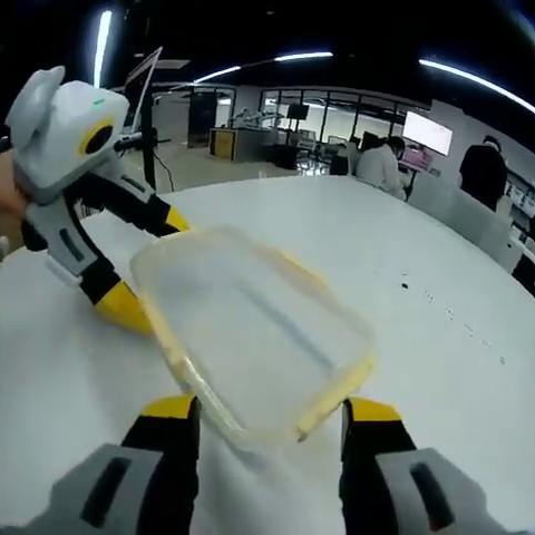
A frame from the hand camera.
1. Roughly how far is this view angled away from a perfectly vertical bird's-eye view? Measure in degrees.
55°
